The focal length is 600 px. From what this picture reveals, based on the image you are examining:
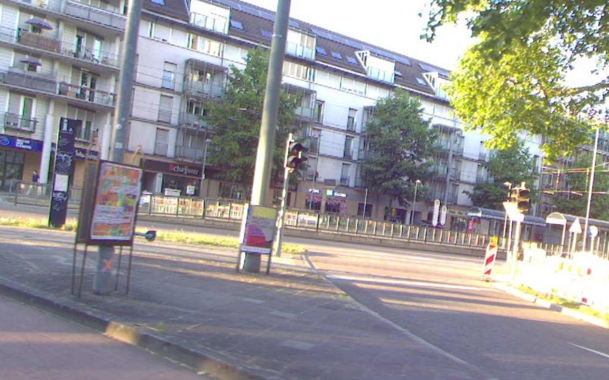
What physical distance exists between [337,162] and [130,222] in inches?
2134

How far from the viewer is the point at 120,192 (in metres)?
7.49

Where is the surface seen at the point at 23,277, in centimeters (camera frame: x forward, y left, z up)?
(807, 345, -107)

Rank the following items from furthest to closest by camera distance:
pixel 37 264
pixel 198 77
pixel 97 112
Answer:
pixel 198 77 > pixel 97 112 > pixel 37 264

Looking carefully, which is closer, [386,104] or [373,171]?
[373,171]

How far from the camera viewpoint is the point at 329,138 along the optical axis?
60.9m

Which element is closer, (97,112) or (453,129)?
(97,112)

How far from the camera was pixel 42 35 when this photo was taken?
153ft

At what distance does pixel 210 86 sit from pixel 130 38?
4768 cm

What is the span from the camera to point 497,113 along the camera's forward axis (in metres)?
18.6

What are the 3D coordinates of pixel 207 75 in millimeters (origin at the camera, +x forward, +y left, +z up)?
(55882, 8283, 9739)

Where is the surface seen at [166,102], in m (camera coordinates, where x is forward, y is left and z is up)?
(54.38, 11.51, 7.15)

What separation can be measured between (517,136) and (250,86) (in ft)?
111

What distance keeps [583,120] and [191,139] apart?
130 ft

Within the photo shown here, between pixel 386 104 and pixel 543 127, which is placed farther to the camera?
pixel 386 104

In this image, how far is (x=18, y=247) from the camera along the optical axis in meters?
10.9

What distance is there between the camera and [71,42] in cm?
4822

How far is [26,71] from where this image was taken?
4616cm

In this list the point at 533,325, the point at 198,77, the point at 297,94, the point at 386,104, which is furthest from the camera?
the point at 386,104

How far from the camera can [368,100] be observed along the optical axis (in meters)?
62.8

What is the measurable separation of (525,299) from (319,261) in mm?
6289

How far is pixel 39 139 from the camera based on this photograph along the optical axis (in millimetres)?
46820

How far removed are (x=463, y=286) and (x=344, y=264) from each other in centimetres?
381
